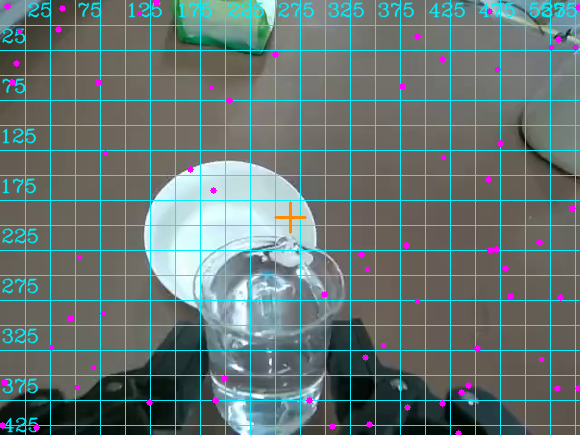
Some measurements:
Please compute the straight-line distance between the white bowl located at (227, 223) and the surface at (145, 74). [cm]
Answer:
19.4 cm
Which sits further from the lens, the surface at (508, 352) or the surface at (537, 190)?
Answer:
the surface at (537, 190)
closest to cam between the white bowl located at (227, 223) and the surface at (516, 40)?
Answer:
the white bowl located at (227, 223)
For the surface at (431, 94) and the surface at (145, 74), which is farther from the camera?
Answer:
the surface at (431, 94)
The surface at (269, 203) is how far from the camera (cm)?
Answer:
28.7 cm
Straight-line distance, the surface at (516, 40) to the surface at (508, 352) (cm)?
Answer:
52.6 cm
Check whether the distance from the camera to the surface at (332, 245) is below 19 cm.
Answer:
no
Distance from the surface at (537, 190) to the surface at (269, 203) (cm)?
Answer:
32.6 cm
